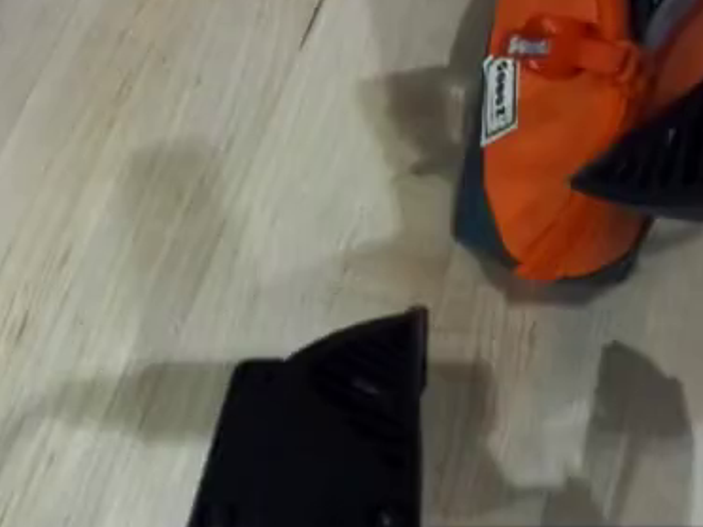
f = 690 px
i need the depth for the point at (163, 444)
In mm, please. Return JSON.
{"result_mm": 264}
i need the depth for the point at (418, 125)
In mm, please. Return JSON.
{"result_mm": 304}
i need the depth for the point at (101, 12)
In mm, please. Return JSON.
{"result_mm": 308}
